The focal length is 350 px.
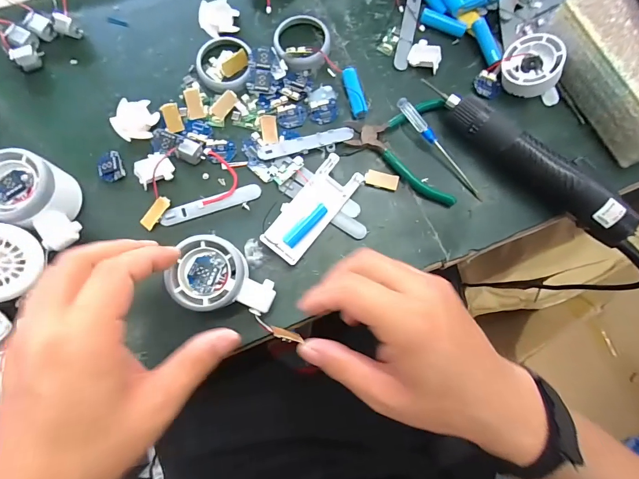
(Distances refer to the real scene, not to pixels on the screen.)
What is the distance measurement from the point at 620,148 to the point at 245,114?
1.213ft

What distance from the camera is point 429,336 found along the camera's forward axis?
197 mm

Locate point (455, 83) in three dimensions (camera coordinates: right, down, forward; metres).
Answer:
(0.144, -0.166, 0.374)

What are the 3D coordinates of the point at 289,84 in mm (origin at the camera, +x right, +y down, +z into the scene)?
(-30, -156, 353)

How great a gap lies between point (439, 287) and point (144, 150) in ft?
0.99

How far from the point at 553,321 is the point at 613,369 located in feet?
0.45

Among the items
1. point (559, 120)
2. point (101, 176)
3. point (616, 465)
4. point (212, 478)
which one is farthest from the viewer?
point (212, 478)

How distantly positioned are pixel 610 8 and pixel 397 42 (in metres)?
0.20

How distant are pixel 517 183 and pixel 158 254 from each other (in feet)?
1.05

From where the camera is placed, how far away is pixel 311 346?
0.768 ft

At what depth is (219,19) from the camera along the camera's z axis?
0.36 m

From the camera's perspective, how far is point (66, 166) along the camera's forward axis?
0.33 m

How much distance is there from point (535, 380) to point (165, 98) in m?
0.40

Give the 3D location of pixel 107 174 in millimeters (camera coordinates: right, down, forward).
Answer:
(-199, -61, 331)

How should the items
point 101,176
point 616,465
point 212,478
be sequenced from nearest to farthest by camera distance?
point 616,465 < point 101,176 < point 212,478

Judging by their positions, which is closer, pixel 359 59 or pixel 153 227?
pixel 153 227

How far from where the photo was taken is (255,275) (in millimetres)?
323

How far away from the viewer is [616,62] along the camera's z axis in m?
0.33

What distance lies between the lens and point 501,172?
34.3 cm

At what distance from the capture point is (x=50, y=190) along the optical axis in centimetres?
28.2

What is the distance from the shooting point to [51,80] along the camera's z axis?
351 millimetres

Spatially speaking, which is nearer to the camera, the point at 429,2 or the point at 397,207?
the point at 397,207

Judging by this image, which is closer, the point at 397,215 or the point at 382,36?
the point at 397,215
